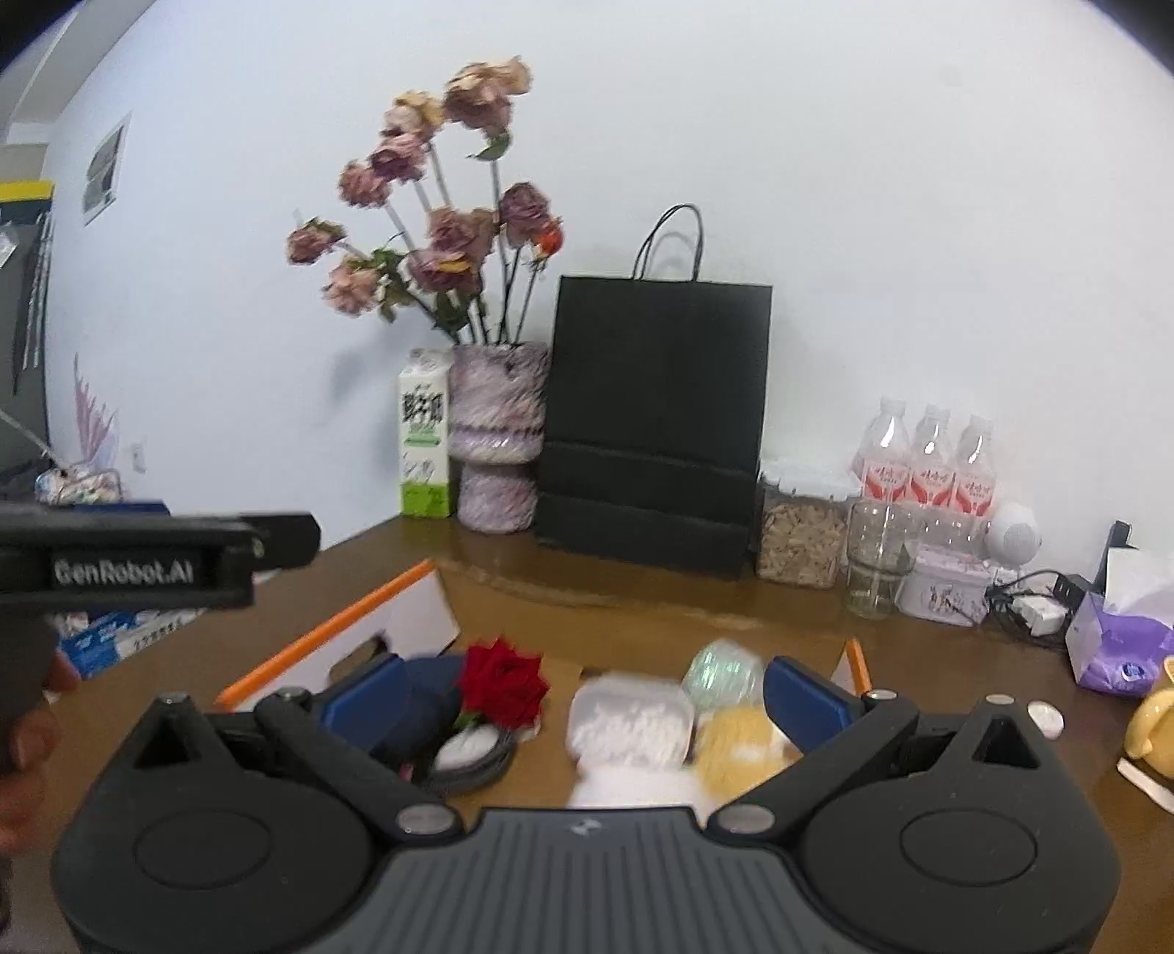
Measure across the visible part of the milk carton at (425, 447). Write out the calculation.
Actual size ≈ 23.0 cm
Endpoints: (424, 349), (427, 516)
Apparent size = sqrt((427 - 424)^2 + (516 - 349)^2) = 167 px
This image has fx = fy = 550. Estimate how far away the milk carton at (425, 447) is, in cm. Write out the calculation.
Depth = focal length * actual size / apparent size = 550 * 23.0 / 167 = 75.7 cm
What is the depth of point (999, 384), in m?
0.519
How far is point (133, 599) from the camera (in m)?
0.098
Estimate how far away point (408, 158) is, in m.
0.438
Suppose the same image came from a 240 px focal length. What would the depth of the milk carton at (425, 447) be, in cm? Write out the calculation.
Depth = focal length * actual size / apparent size = 240 * 23.0 / 167 = 33.1 cm
